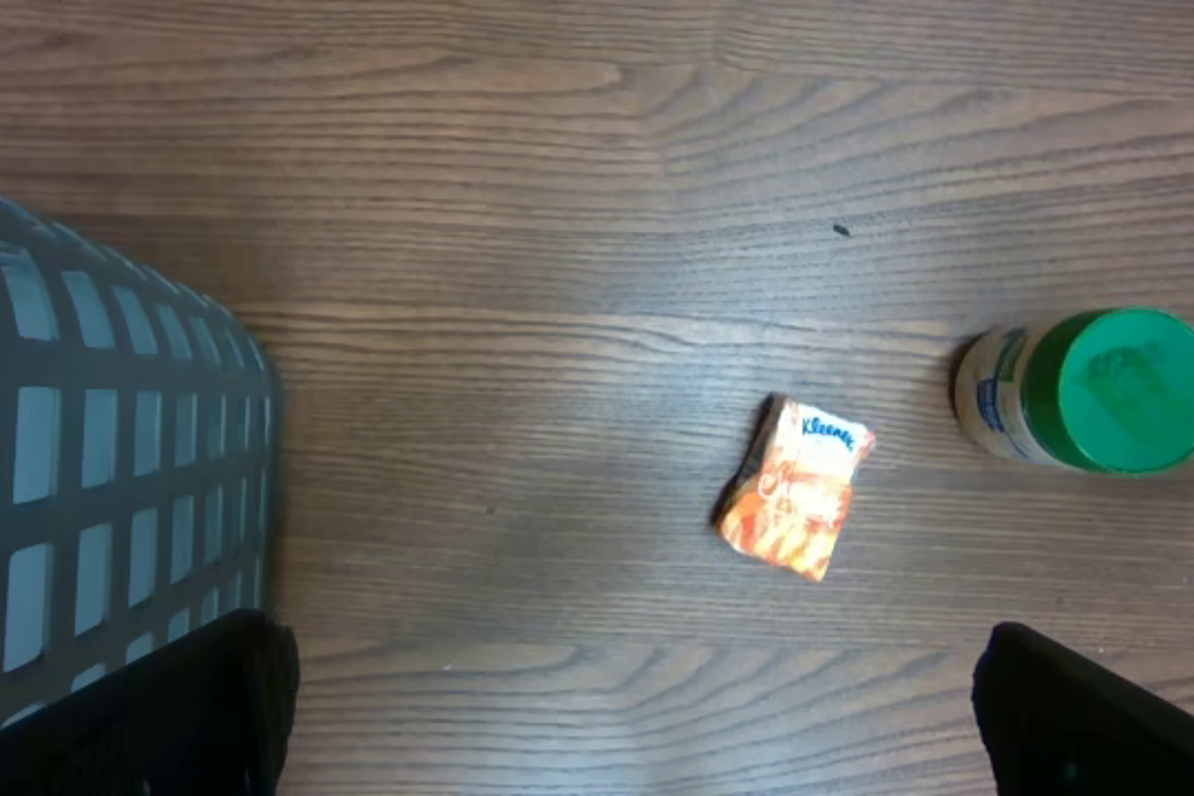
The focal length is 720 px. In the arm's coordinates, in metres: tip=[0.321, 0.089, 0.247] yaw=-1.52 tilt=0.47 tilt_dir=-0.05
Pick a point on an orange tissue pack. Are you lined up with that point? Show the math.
Orange tissue pack: at (792, 487)
Spot straight below the gripper: (601, 475)
Offset right in the image ~ 0.086 m
Offset up in the image ~ -0.002 m
Image right, in the arm's axes = (cos(yaw), sin(yaw)) = (cos(-1.52), sin(-1.52)) = (0.051, -0.999)
Image up, in the arm's axes = (-sin(yaw), cos(yaw)) = (0.999, 0.051)
Move = offset right * image right + offset up * image up = 0.086 * (0.051, -0.999) + (-0.002) * (0.999, 0.051) = (0.002, -0.086) m
Target = tip + move = (0.321, 0.089) + (0.002, -0.086) = (0.323, 0.003) m
Length of the move = sqrt(0.002**2 + (-0.086)**2) = 0.086 m
Lined up (within 0.02 m)? 0.086 >= 0.02, so no
